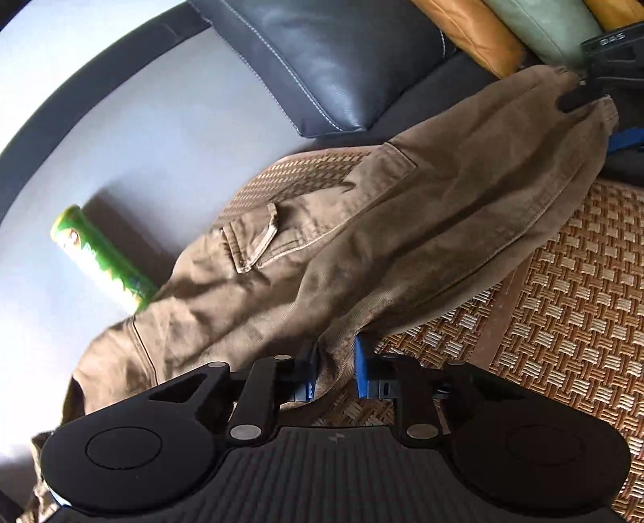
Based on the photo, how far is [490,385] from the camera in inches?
2.99

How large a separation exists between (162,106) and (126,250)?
0.246 metres

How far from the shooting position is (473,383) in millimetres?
79

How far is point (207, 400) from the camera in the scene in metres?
0.071

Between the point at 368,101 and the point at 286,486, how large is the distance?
0.417m

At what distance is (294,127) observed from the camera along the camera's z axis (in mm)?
503

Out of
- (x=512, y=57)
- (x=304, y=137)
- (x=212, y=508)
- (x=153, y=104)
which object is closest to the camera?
(x=212, y=508)

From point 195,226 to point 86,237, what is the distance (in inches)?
7.40

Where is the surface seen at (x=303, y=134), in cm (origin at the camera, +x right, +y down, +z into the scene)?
(-4.5, -24.2, 48.7)

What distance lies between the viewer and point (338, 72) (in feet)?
1.100

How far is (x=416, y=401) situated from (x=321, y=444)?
2.9 centimetres

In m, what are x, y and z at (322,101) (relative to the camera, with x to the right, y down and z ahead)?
(-0.009, -0.241, 0.372)

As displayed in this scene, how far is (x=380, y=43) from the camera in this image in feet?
1.077

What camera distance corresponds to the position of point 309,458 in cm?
5.2

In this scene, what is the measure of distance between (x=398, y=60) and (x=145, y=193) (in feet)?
1.441

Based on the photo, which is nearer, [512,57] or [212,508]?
[212,508]

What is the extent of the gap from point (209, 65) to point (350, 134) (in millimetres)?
288

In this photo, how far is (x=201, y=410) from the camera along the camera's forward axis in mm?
66

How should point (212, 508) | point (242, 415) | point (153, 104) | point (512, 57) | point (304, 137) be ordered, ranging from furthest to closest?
point (304, 137) > point (153, 104) > point (512, 57) > point (242, 415) > point (212, 508)

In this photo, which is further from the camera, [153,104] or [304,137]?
[304,137]

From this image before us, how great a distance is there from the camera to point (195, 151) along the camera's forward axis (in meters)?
0.430

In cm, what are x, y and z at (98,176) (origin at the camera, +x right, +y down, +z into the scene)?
(-36.8, -15.3, 35.1)
